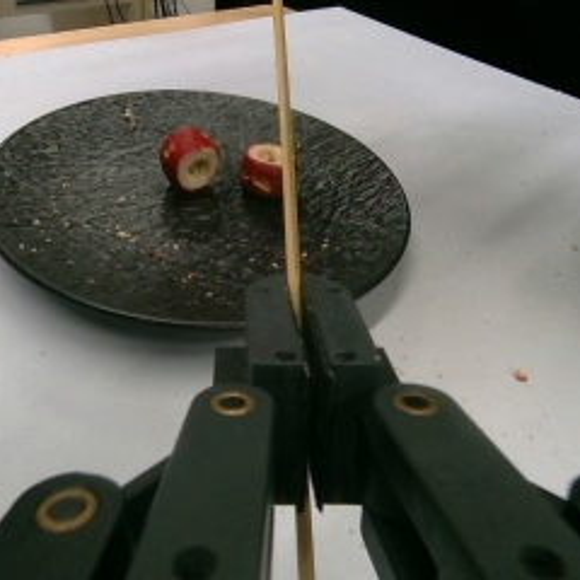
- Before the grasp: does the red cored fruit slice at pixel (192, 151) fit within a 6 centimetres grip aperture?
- yes
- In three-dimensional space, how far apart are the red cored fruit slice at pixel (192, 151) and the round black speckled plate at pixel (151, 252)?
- 5.9 centimetres
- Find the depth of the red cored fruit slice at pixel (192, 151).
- 25.6 centimetres
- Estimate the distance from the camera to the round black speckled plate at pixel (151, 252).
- 23.2 centimetres
